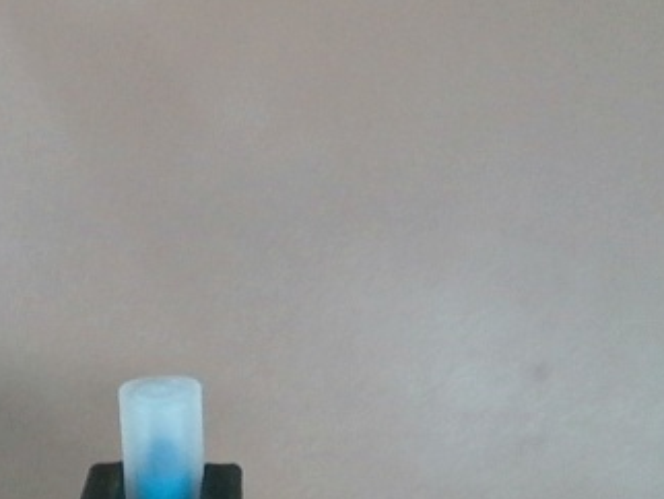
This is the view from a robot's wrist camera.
range to point (419, 62): 43.9 centimeters
distance from point (353, 168) to point (419, 62): 7.0 centimeters
lens-to-point (69, 19) distance: 42.3 centimeters
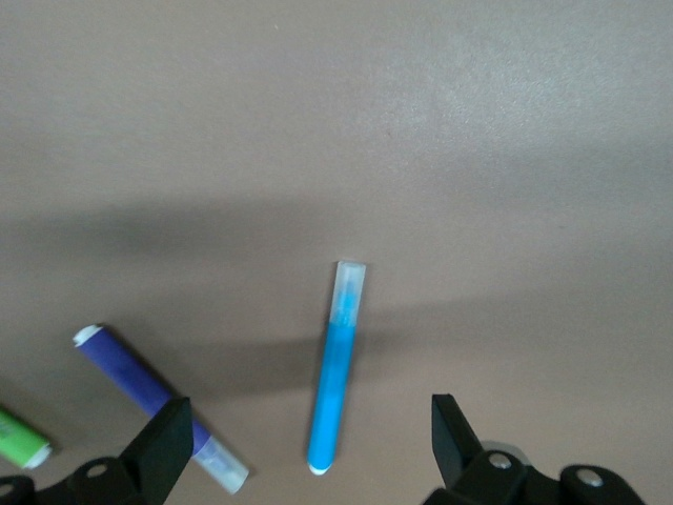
range to point (641, 316): 24.0 centimeters
distance from point (641, 316) to point (516, 98): 15.0 centimeters
lens-to-point (655, 316) distance: 24.0 centimeters
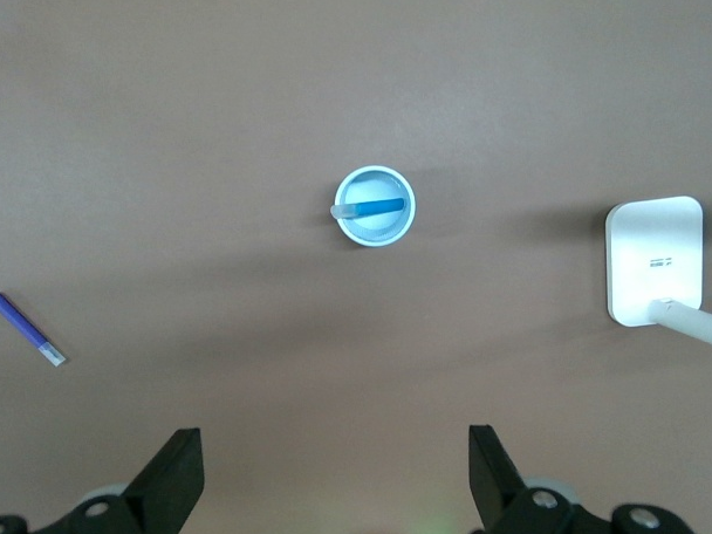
range to point (179, 458): 13.2 centimeters
distance from point (158, 381) to point (437, 369): 40.2 centimeters
lens-to-point (158, 381) distance: 65.8 centimeters
